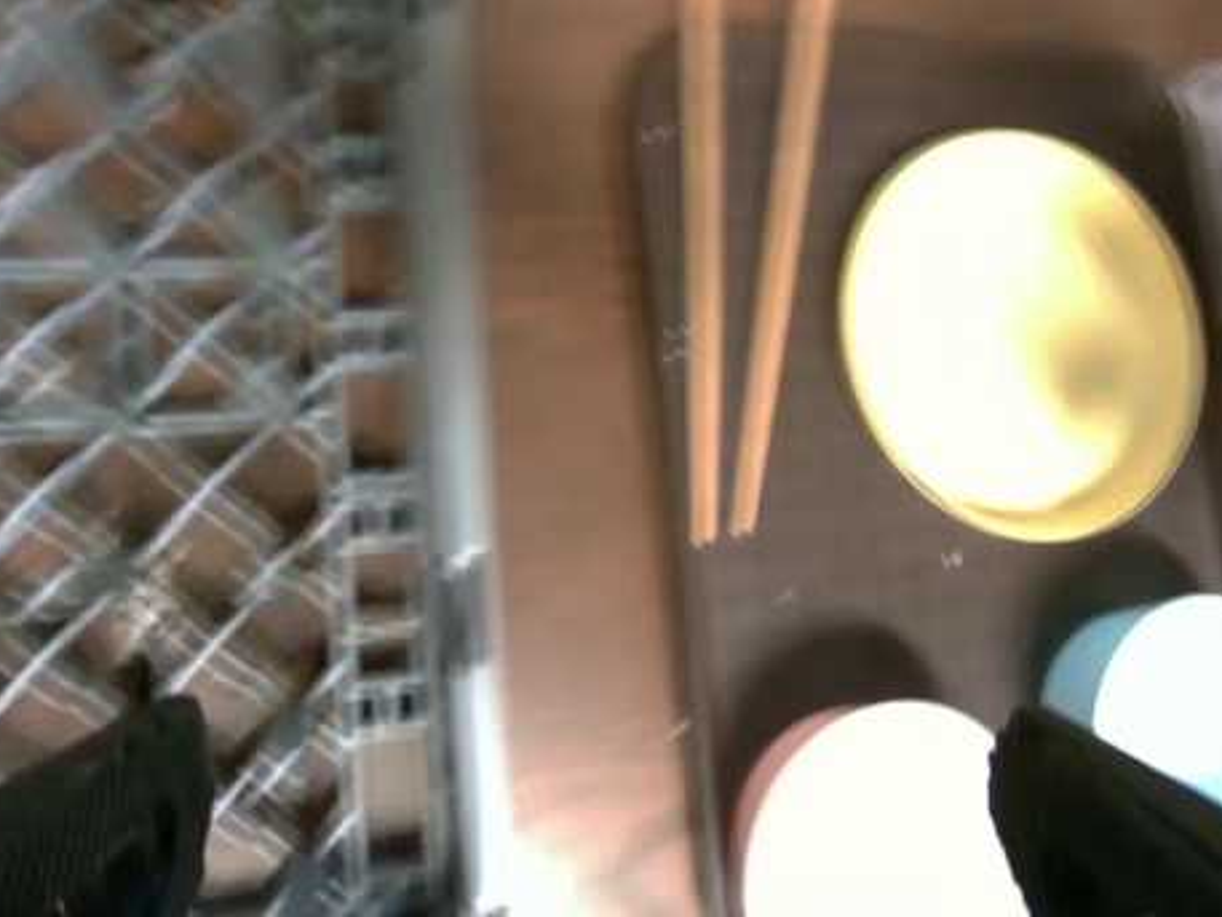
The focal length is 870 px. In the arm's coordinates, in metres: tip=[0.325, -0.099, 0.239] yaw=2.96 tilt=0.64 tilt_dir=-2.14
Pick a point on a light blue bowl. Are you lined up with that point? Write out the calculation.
Light blue bowl: pixel (1172, 680)
Going straight down, the gripper lands at: (450, 625)
Offset right in the image ≈ 0.313 m
Offset up in the image ≈ -0.031 m
Image right, in the arm's axes = (cos(yaw), sin(yaw)) = (cos(2.96), sin(2.96)) = (-0.984, 0.181)
Image up, in the arm's axes = (-sin(yaw), cos(yaw)) = (-0.181, -0.984)
Move = offset right × image right + offset up × image up = 0.313 × (-0.984, 0.181) + (-0.031) × (-0.181, -0.984) = (-0.302, 0.087) m
New position = tip + move = (0.325, -0.099) + (-0.302, 0.087) = (0.023, -0.012) m
Distance to move = √((-0.302)² + 0.087²) = 0.314 m
Lined up (within 0.02 m)? 0.314 ≥ 0.02, so no
